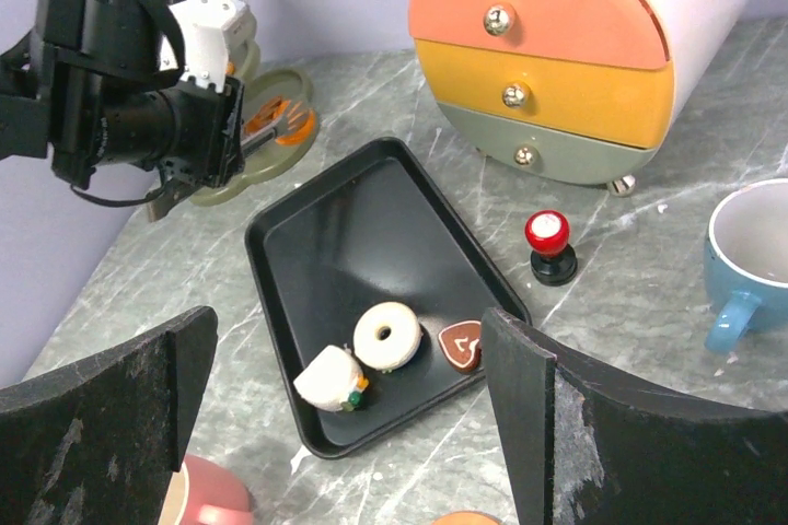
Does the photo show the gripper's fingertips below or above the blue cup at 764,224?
below
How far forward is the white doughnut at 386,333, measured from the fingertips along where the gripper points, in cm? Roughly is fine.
approximately 17 cm
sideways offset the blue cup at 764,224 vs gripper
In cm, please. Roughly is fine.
29 cm to the right
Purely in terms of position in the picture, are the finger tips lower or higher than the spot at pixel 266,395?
higher
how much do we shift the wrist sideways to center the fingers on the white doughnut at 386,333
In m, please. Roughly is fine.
0.03 m to the right
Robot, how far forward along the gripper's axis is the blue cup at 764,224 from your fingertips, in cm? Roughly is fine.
approximately 15 cm
